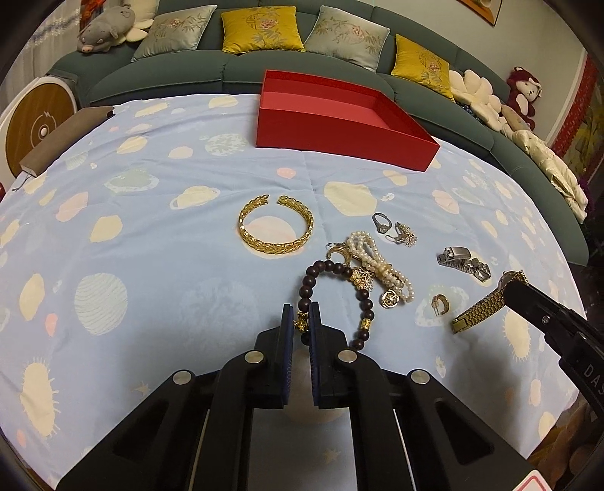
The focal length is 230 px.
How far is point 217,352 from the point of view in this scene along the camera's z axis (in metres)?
0.120

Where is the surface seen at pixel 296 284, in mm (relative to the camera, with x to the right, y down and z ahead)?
(-5, 21, 156)

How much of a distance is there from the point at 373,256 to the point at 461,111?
127.8 centimetres

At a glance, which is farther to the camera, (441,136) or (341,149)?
(441,136)

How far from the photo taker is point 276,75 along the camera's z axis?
1.127 feet

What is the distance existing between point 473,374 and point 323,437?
13.1cm

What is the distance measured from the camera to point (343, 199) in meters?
0.215

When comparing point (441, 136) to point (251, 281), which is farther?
point (441, 136)

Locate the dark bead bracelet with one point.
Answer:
(332,298)

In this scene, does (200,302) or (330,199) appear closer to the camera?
(200,302)

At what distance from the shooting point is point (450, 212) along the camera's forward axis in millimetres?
249

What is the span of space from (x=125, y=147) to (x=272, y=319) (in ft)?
0.951

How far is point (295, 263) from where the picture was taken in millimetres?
165

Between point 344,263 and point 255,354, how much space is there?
0.108 metres

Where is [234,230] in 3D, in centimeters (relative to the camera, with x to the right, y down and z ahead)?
(-5.2, -1.7, 17.2)

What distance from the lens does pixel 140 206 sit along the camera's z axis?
0.167 meters

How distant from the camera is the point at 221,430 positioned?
1.77 inches

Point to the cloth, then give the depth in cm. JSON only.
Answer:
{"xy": [151, 234], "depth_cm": 15.4}

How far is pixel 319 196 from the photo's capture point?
212mm
